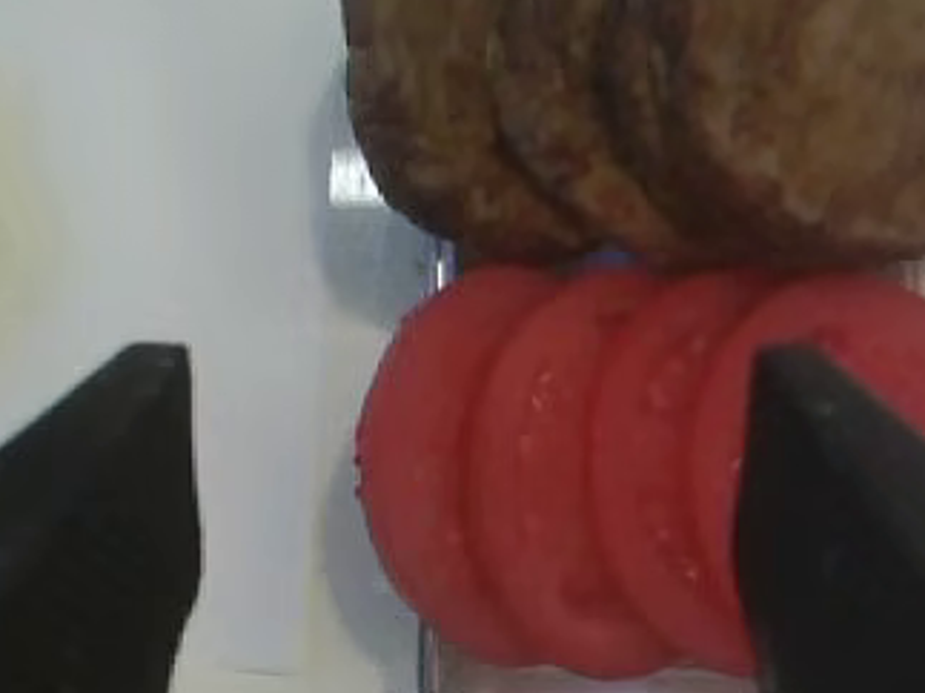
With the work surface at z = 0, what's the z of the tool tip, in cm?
20.7
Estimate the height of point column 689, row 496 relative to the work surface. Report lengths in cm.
3.8
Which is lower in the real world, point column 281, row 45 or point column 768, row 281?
point column 281, row 45
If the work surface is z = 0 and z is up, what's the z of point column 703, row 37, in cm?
6.8
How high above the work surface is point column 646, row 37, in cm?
6.0
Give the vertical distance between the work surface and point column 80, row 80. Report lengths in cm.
0.0
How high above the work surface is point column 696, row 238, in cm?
3.6
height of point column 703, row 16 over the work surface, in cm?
6.8
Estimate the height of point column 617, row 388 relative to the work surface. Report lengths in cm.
4.2
